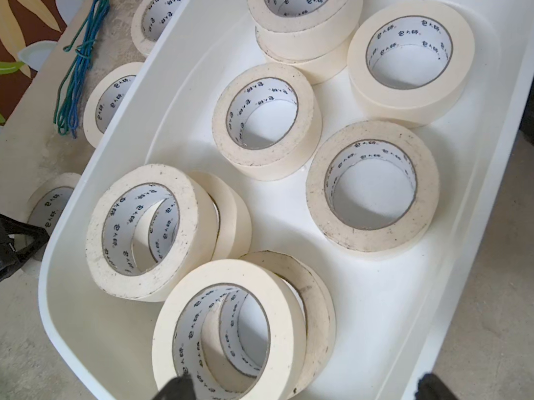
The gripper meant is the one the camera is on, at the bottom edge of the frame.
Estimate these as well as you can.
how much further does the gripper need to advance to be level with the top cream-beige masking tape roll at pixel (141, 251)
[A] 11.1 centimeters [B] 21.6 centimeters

[B] 21.6 centimeters

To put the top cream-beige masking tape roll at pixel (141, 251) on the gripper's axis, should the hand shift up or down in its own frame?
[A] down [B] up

[A] down

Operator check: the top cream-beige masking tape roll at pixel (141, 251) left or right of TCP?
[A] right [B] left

[B] left

